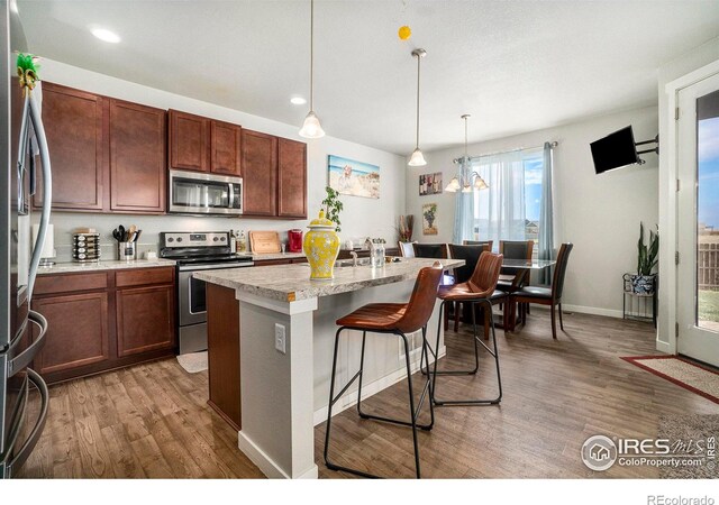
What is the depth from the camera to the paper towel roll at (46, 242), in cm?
263.1
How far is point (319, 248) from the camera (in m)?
1.58
